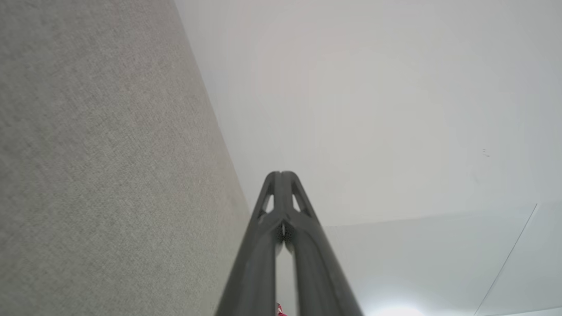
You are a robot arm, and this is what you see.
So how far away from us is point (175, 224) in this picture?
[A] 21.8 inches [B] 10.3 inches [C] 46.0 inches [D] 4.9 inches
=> [B]
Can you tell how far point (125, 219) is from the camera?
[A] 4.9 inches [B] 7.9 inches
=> [B]
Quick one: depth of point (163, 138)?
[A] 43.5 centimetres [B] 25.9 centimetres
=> [B]
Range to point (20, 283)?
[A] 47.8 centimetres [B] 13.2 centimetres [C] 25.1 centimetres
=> [B]
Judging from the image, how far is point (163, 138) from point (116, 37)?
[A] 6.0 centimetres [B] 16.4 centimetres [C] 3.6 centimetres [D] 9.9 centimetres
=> [D]
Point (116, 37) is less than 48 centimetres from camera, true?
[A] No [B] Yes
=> [B]
